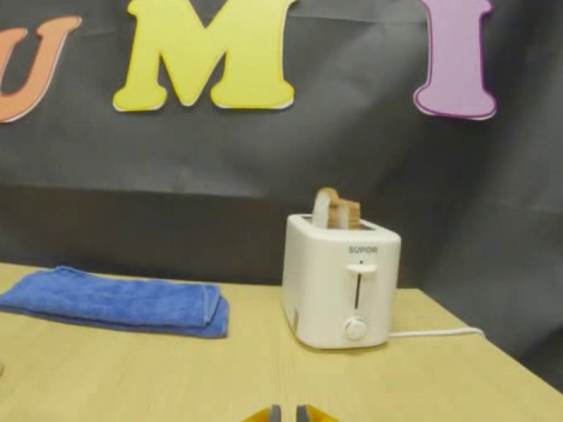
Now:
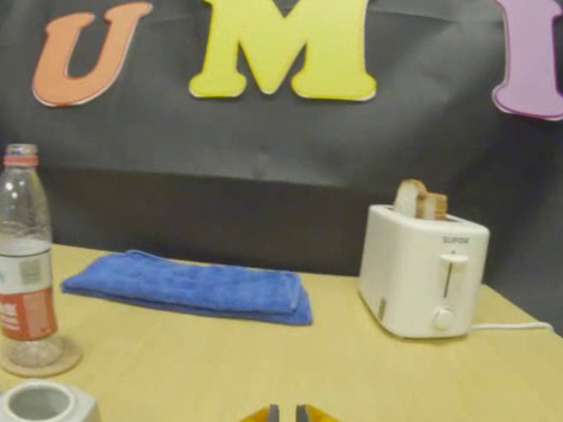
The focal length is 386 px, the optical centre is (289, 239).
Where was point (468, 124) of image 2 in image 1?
[389, 128]
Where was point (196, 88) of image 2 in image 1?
[119, 102]
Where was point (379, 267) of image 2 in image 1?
[294, 278]
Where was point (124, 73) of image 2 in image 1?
[52, 89]
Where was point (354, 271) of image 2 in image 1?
[277, 280]
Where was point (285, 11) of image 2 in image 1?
[206, 21]
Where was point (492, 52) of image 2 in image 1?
[416, 53]
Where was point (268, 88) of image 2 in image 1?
[187, 100]
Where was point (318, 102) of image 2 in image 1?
[237, 112]
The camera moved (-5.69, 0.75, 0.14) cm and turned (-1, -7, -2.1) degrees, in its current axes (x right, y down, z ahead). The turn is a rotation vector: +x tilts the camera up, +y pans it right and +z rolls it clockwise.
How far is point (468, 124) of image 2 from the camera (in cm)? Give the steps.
In image 1: (389, 128)
Lens distortion: too large to triangulate
Depth by eye: about 58.2 cm
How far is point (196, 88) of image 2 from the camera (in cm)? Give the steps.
In image 1: (119, 102)
Lens distortion: too large to triangulate
Depth by eye: about 67.2 cm
